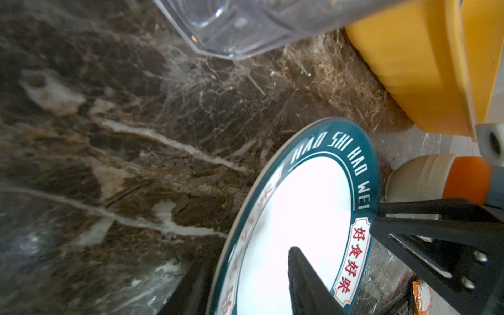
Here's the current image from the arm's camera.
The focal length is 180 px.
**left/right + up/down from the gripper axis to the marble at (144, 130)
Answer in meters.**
The gripper should go 0.050 meters left and 0.060 meters up.

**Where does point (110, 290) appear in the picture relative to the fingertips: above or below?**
In the picture, point (110, 290) is below the fingertips.

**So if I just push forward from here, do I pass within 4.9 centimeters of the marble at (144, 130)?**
no

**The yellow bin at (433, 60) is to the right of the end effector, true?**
yes

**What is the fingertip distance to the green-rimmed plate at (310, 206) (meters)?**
Something like 0.079 meters.

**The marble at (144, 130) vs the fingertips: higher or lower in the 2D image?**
The marble at (144, 130) is higher in the 2D image.

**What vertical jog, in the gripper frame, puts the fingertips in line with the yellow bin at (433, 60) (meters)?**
Go 0.089 meters up.

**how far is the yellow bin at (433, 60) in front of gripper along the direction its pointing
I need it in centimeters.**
About 8.9 centimeters, forward only.

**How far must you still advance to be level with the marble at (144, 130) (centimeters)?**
Roughly 2.1 centimeters.

